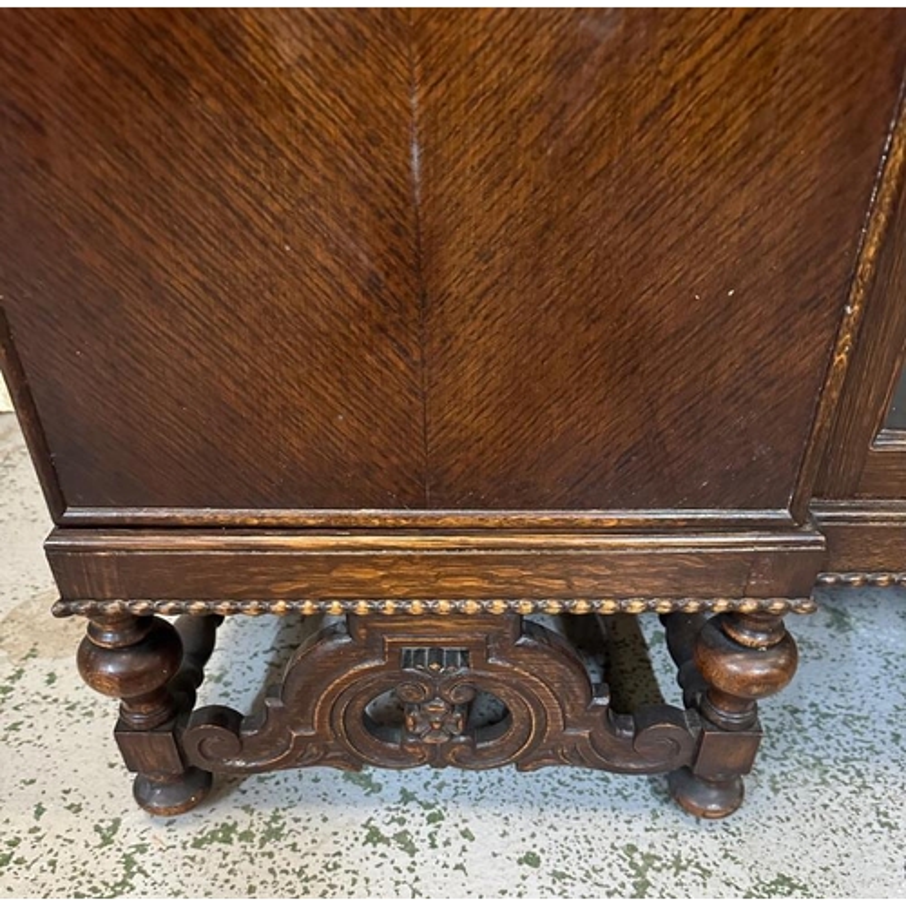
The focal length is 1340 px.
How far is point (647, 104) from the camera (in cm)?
67.2
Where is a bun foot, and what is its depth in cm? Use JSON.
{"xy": [173, 792], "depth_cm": 94.3}
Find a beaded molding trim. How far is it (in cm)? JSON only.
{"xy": [450, 604], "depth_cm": 81.3}
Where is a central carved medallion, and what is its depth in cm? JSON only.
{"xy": [435, 694], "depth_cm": 88.6}
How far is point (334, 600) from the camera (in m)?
0.81
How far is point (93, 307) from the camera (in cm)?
72.3
